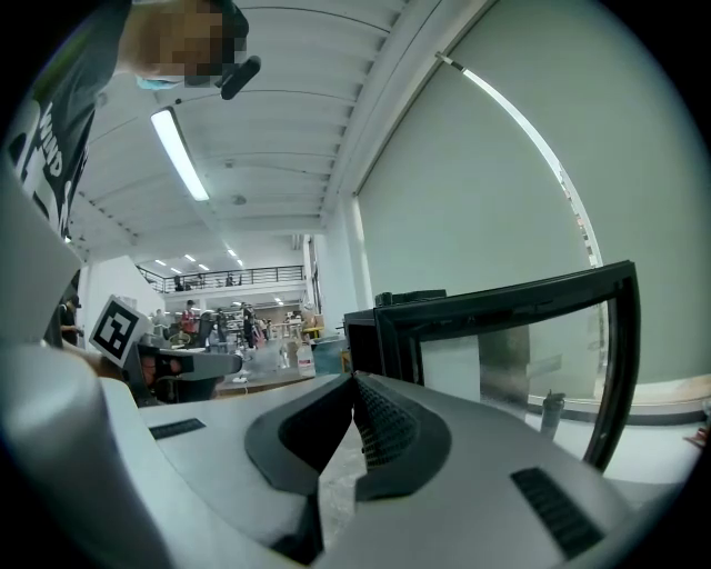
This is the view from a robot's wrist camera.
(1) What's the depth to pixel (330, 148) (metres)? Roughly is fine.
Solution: 1.71m
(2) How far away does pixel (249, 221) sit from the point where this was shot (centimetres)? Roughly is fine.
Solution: 265cm
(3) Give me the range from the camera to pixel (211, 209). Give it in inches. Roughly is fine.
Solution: 82in
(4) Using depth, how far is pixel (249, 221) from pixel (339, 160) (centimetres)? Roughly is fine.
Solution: 196cm
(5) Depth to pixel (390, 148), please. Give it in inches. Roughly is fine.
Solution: 54in
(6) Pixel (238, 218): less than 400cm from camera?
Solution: Yes
